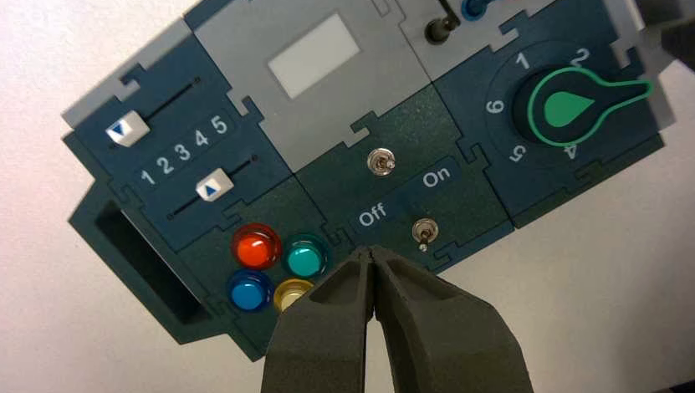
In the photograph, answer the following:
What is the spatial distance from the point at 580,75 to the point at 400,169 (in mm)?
106

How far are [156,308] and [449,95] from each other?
0.23m

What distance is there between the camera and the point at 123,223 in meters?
0.23

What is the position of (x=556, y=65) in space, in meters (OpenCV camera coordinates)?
(0.118, -0.074, 0.203)

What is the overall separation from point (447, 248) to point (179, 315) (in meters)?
0.19

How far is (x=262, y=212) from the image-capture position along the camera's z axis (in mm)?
233

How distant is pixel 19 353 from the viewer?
0.37m

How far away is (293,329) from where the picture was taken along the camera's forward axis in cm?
7.6

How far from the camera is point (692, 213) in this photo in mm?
311

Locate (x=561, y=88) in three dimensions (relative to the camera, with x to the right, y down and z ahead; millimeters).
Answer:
(112, -57, 189)

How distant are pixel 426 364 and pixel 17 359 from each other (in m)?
0.49

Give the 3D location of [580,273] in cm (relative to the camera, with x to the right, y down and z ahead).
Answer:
(21.4, 7.0, 33.0)

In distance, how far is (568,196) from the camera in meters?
0.22

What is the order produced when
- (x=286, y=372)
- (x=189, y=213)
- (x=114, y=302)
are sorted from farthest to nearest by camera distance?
(x=114, y=302)
(x=189, y=213)
(x=286, y=372)

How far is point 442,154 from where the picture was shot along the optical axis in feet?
0.72

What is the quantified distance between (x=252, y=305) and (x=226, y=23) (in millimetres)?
172

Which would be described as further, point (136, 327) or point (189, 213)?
point (136, 327)

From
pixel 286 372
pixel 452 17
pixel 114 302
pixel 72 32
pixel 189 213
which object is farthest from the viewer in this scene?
pixel 114 302

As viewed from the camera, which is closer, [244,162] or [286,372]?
[286,372]

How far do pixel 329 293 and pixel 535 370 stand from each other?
14.35 inches

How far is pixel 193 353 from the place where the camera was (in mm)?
366

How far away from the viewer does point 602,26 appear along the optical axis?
197 mm

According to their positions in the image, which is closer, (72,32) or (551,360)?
(72,32)
